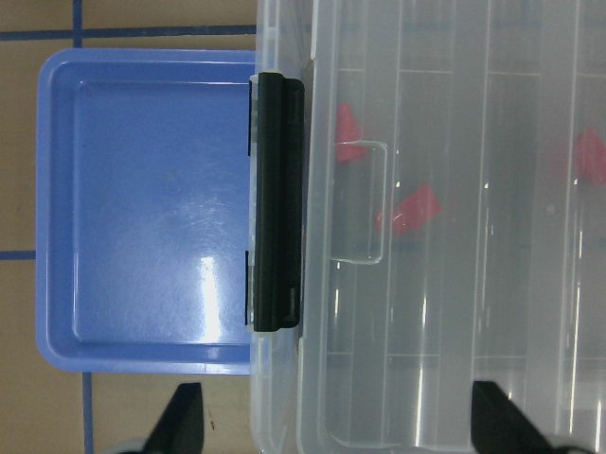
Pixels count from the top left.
1. What side-to-side motion aligns the claw with the latch seen at (275, 198)? [centimeters] Roughly is fine.
3 centimeters to the left, more or less.
2. Approach-axis distance from fingertips to the latch seen at (275, 198), please. [centimeters] Roughly is fine.
Estimated 14 centimeters.
